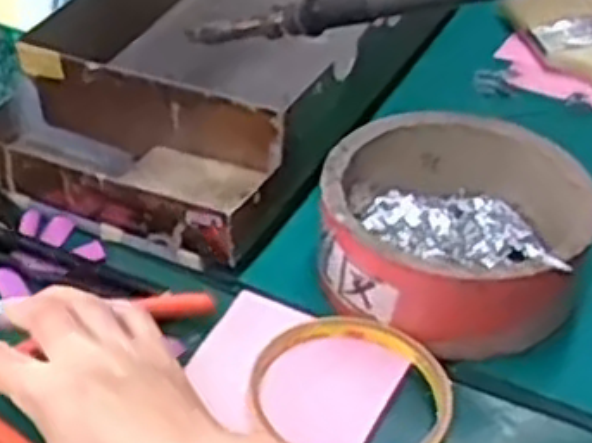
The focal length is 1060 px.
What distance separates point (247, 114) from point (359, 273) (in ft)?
0.320

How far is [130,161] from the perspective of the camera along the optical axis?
21.82 inches

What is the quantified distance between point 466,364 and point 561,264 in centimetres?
6.4

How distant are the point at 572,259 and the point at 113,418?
22.1 centimetres

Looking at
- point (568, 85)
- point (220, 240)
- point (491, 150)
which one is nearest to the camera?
point (220, 240)

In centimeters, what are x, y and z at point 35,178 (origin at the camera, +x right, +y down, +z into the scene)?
(-13.3, -2.2, 52.7)

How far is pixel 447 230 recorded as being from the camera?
53.4 centimetres

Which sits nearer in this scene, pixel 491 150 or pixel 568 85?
pixel 491 150

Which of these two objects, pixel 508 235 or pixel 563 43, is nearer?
pixel 508 235

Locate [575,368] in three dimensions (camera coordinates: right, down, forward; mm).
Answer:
(123, 66, 487)

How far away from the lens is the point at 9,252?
510 mm

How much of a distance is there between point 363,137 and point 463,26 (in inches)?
9.12

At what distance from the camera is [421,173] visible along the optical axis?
560 mm

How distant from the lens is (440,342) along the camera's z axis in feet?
1.574

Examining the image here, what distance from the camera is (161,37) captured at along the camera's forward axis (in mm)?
656

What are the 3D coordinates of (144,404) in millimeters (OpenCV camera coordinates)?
(-54, 65, 371)

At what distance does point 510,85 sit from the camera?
0.648m

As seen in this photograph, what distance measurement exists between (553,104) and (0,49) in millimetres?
322

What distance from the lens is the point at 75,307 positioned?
41.1 cm

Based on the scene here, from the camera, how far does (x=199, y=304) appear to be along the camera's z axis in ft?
1.593

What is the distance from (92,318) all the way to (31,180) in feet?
0.477

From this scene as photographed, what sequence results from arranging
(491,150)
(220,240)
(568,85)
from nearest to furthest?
(220,240) → (491,150) → (568,85)
